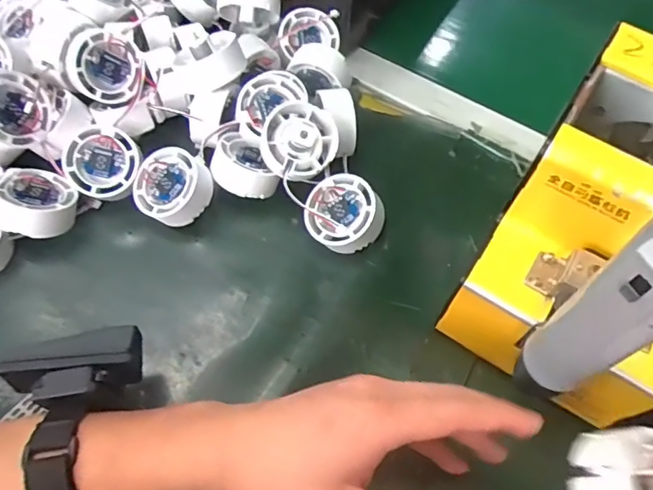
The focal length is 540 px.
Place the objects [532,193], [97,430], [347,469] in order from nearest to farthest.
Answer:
[347,469] < [97,430] < [532,193]

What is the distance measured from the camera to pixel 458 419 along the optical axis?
0.262 m

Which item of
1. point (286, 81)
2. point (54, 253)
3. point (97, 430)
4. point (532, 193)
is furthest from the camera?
point (286, 81)

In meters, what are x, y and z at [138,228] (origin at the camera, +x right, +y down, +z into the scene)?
(-0.144, -0.012, 0.412)

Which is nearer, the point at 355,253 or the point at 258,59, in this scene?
the point at 355,253

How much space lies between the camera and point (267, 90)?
0.420 meters

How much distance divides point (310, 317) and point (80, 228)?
18.9cm

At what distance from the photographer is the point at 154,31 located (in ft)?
1.500

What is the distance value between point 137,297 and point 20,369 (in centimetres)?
10.6

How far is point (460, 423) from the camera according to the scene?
26.1 cm

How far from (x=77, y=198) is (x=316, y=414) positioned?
0.263 metres

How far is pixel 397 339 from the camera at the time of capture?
0.377 meters

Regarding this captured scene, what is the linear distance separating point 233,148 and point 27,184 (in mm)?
156

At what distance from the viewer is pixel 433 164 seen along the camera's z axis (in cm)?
45.2

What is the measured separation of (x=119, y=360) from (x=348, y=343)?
5.86 inches

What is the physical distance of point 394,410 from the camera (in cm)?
25.6

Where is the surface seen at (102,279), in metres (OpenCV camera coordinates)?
(-0.163, 0.025, 0.389)

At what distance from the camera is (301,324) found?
0.375 metres

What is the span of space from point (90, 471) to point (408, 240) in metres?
0.262

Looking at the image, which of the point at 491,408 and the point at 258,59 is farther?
the point at 258,59

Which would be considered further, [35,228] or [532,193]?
[35,228]

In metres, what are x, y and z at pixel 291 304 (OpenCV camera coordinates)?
(-0.024, 0.041, 0.371)

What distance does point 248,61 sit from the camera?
1.429 ft
